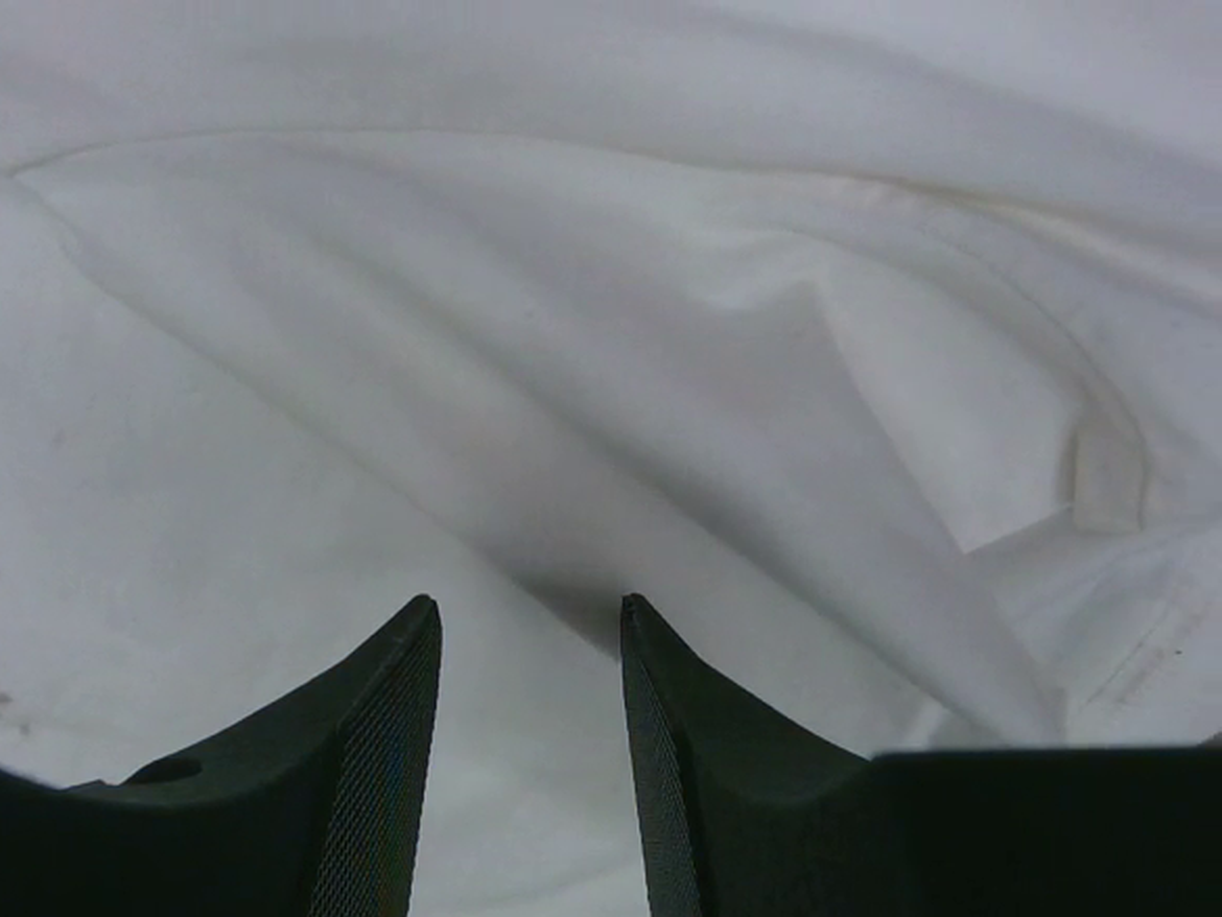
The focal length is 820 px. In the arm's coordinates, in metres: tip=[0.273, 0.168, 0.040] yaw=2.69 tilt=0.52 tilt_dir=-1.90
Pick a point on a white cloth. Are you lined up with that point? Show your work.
White cloth: at (796, 322)
Going straight down, the gripper lands at: (538, 556)
Gap right in the image ~ 0.048 m
Gap up in the image ~ 0.049 m
Image right, in the arm's axes = (cos(yaw), sin(yaw)) = (cos(2.69), sin(2.69)) = (-0.900, 0.436)
Image up, in the arm's axes = (-sin(yaw), cos(yaw)) = (-0.436, -0.900)
Move = gap right * image right + gap up * image up = 0.048 * (-0.900, 0.436) + 0.049 * (-0.436, -0.900) = (-0.065, -0.023) m
Target = tip + move = (0.273, 0.168) + (-0.065, -0.023) = (0.208, 0.145) m
Length of the move = sqrt((-0.065)**2 + (-0.023)**2) = 0.069 m
Lined up (within 0.02 m)? 0.069 >= 0.02, so no
